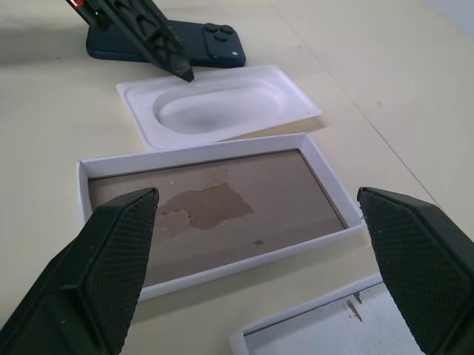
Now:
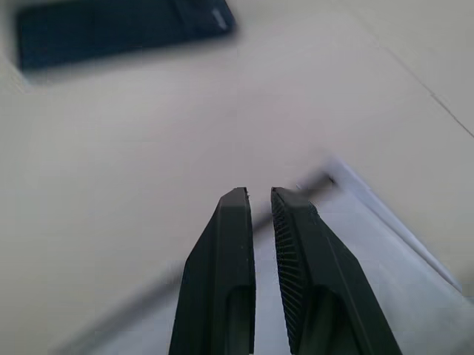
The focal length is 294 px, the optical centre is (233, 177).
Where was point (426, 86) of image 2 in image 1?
[372, 126]
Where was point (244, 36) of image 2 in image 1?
[246, 69]
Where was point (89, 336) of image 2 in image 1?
[86, 217]
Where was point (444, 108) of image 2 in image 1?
[383, 142]
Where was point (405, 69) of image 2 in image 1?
[359, 113]
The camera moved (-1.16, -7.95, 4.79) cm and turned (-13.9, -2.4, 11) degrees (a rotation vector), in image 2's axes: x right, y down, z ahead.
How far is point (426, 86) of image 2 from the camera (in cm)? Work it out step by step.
Same point in image 1: (372, 126)
Lens distortion: small
Corrected for the turn = (372, 126) rotated by (13.9, 2.4, -11) degrees = (380, 15)
Disparity in y = 15 - 86 = -71 px
Pixels from centre = 15 - 177 = -162 px
Depth = (focal length * move down - pixels from centre * move ahead) / disparity = (294 * (-7.95) - (-162) * 4.79) / (-71) = (-2337.3 - (-775.98)) / (-71) = -1561.32 / (-71) = 22.0 cm
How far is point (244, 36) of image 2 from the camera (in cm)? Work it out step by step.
Same point in image 1: (246, 69)
Lens distortion: small
Corrected for the turn = (246, 69) rotated by (13.9, 2.4, -11) degrees = (230, -23)
Disparity in y = -23 - 36 = -59 px
Pixels from centre = -23 - 177 = -200 px
Depth = (focal length * move down - pixels from centre * move ahead) / disparity = (294 * (-7.95) - (-200) * 4.79) / (-59) = (-2337.3 - (-958)) / (-59) = -1379.3 / (-59) = 23.4 cm
